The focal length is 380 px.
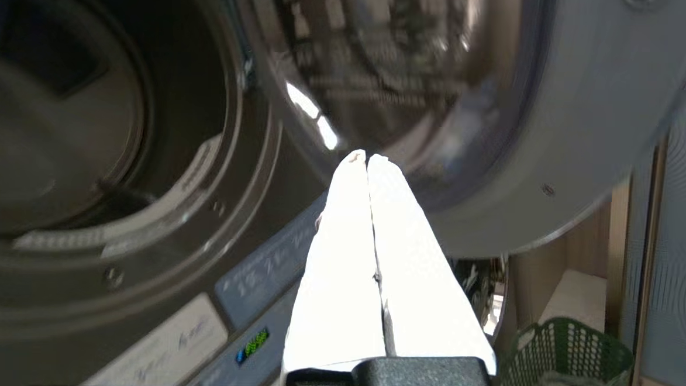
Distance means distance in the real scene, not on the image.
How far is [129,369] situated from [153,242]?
0.533 ft

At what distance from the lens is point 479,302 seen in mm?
1253

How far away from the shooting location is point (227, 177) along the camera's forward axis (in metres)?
0.595

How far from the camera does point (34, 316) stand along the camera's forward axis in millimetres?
411

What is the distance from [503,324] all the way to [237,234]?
46.94 inches

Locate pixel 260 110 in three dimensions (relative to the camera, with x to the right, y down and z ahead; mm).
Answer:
(-134, -135, 620)

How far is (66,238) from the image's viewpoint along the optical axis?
44.5 centimetres

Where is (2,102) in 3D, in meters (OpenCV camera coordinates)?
(-0.435, -0.116, 0.473)

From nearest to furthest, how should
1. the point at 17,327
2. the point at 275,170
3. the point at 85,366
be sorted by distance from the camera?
the point at 17,327, the point at 85,366, the point at 275,170

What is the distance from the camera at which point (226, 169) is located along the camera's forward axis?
0.596 meters

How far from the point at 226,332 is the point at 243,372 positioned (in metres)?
0.084

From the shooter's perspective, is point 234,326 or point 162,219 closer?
point 162,219

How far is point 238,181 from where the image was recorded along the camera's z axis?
1.989 ft

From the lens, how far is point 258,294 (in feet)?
2.044

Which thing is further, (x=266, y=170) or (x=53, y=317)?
(x=266, y=170)

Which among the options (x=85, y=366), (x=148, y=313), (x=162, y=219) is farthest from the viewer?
(x=162, y=219)

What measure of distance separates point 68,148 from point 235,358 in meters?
0.384

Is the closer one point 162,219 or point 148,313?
point 148,313

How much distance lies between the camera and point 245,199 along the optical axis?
609mm

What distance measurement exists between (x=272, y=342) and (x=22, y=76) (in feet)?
1.721

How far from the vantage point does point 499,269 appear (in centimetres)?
140.4

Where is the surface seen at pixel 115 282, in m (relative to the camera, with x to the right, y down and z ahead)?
(-0.290, 0.114, 0.478)

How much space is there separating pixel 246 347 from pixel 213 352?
0.060 meters
